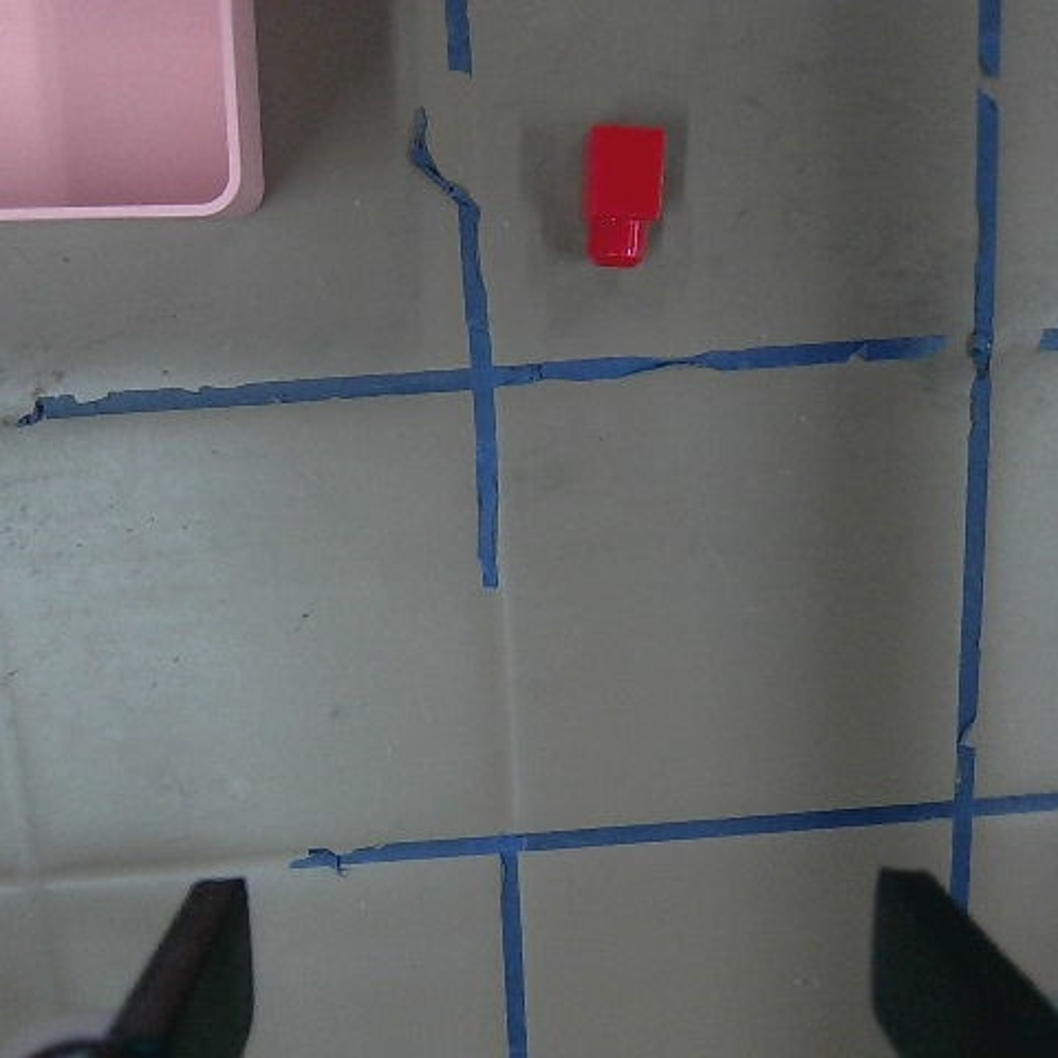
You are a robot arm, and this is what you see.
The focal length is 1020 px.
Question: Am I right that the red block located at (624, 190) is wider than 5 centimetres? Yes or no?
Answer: no

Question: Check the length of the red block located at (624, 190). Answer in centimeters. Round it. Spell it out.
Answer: six centimetres

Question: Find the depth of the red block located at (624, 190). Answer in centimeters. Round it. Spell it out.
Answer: forty-four centimetres

